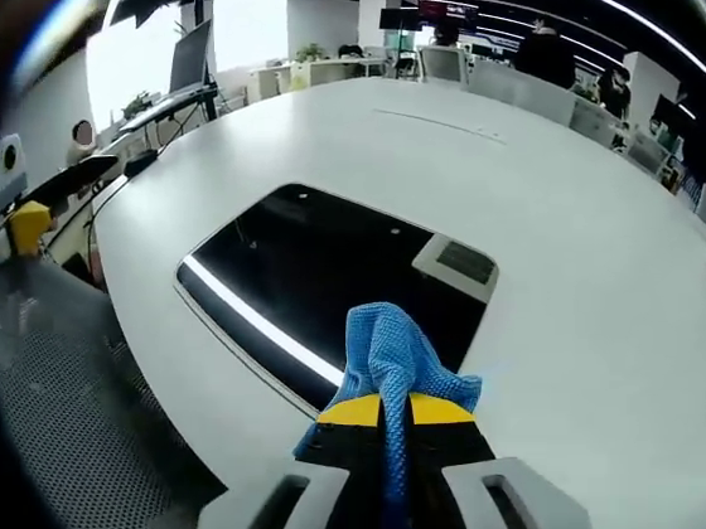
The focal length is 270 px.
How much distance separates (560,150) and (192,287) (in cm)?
68.6

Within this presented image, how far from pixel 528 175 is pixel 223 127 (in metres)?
0.643

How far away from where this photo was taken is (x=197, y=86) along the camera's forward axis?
22.58 inches

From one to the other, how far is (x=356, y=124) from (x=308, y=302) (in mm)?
390

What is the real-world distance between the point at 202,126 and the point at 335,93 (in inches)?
16.08

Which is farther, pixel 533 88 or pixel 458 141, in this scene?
pixel 533 88

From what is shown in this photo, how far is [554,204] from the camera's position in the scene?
25.1 cm

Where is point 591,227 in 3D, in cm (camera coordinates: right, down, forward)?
(28.3, -5.0, 22.2)

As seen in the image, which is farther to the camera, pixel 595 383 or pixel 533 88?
pixel 533 88

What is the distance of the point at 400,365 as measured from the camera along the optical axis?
0.371 feet

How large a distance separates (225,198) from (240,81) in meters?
4.903

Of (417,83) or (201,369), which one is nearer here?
(201,369)

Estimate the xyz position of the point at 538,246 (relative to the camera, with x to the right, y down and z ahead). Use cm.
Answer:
(16.7, -1.9, 19.9)

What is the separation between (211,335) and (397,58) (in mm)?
4342

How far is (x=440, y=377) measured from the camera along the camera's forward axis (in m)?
0.112

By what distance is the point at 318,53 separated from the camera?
3.337m

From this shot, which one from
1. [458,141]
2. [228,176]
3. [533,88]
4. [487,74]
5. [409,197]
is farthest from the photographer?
[487,74]

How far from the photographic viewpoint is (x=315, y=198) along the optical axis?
0.251 meters

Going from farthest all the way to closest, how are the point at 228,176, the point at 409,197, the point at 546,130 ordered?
the point at 546,130, the point at 228,176, the point at 409,197

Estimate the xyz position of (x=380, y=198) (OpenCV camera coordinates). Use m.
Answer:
(0.026, -0.064, 0.253)

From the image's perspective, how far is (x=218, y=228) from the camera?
23.2cm

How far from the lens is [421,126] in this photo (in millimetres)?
426

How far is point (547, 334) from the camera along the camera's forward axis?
0.457ft
